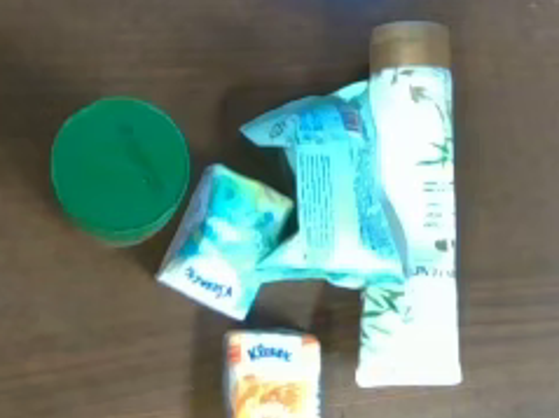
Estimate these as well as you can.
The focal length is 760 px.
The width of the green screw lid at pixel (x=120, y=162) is 6.3 cm.
